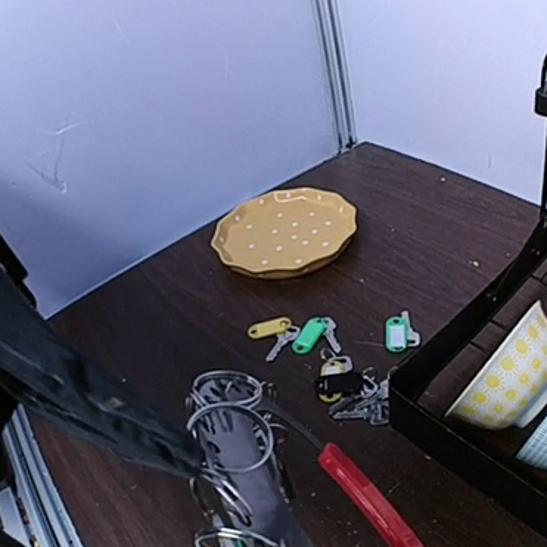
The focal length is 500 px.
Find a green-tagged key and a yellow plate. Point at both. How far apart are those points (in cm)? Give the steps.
Green-tagged key: at (316, 326), depth ≈ 53.6 cm
Yellow plate: at (286, 233), depth ≈ 66.9 cm
Difference in the image plane ≈ 12.4 cm
Depth difference = 66.9 − 53.6 = 13.3 cm
Total distance = √(difference in the image plane² + depth difference²) = √(12.4² + 13.3²) = 18.2 cm
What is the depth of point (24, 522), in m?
0.420
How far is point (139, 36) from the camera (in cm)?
61.9
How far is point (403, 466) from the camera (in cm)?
39.9
